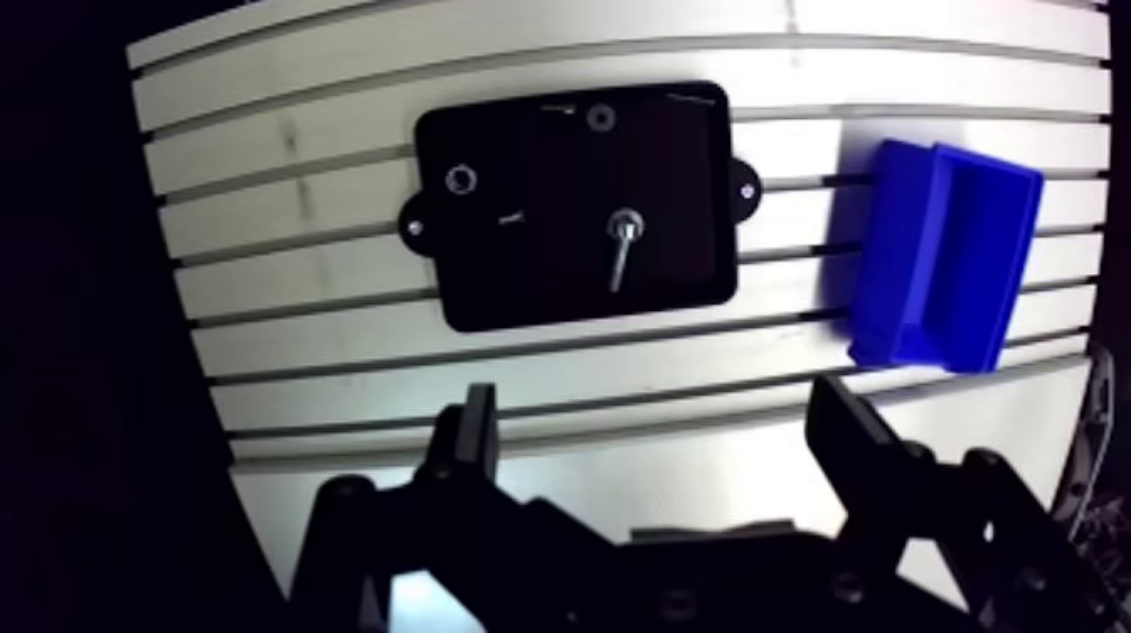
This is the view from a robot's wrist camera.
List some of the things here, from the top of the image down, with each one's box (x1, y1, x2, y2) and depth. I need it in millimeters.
1. black tray: [401, 82, 761, 332]; 415 mm
2. blue plastic bin: [850, 141, 1043, 372]; 424 mm
3. silver metal bolt: [608, 209, 645, 293]; 414 mm

